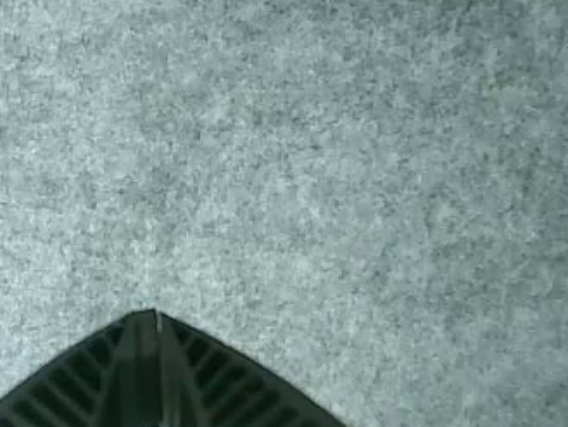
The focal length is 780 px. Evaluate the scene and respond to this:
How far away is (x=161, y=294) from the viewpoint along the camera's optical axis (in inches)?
8.39

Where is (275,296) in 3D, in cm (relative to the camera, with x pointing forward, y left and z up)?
(21.6, 0.2, -2.3)

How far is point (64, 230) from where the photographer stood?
8.10 inches

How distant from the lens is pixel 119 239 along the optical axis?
0.681ft

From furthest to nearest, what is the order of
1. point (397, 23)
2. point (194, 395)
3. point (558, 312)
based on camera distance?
point (558, 312), point (397, 23), point (194, 395)

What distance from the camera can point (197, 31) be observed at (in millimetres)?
195

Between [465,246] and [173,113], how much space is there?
86 millimetres

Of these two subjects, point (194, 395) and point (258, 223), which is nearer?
point (194, 395)

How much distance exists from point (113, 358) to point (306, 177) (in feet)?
0.334

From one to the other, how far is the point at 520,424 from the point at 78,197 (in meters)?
0.141

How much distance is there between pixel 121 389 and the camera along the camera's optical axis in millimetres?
116

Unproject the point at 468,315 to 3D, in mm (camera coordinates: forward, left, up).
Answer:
(222, -51, -28)

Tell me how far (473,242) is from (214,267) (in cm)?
7.0

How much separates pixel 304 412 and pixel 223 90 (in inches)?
4.47

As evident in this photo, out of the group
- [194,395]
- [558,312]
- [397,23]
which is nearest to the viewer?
[194,395]

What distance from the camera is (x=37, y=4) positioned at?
0.190 metres

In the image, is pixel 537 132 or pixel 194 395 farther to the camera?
pixel 537 132

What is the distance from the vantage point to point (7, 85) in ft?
0.638

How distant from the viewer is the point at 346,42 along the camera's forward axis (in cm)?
20.0

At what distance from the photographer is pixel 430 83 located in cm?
20.4

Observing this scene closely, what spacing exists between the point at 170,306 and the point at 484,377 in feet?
0.299

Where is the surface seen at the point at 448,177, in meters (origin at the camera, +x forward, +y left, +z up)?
(0.211, -0.043, 0.010)
